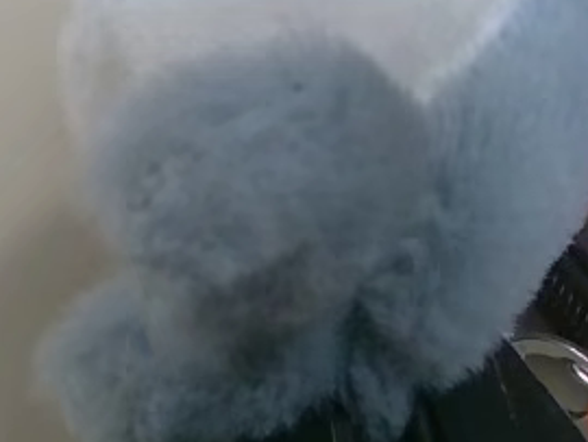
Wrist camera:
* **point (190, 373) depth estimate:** 63 millimetres.
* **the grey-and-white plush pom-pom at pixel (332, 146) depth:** 64 millimetres.
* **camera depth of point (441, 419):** 66 millimetres.
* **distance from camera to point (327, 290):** 66 millimetres.
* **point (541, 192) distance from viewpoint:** 72 millimetres.
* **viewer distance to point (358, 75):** 65 millimetres.
